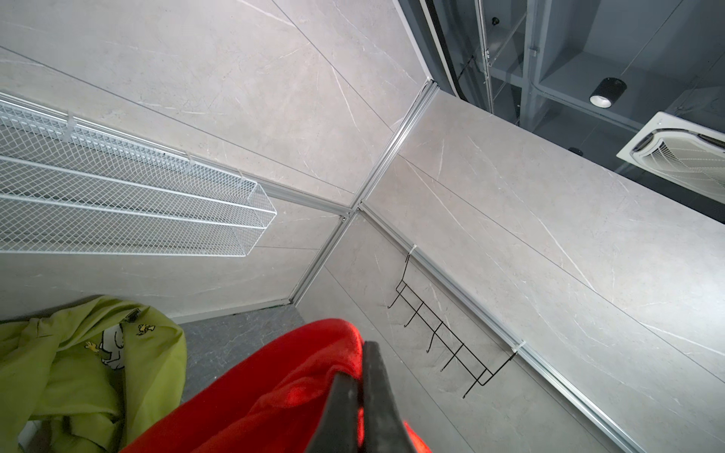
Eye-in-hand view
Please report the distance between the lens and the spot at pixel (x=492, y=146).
77.3 centimetres
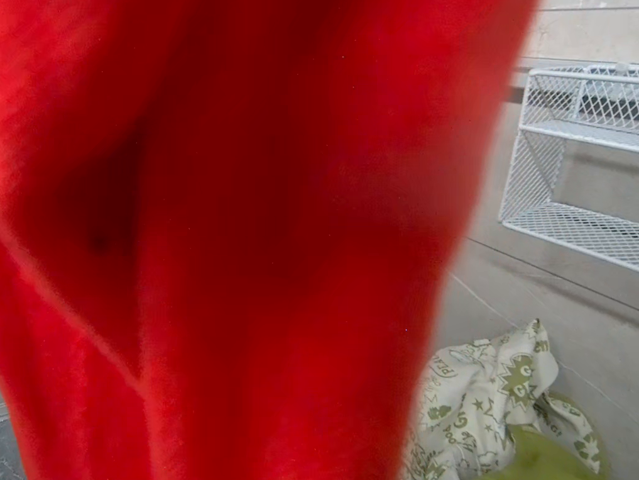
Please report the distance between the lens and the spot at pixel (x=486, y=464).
43.3 centimetres
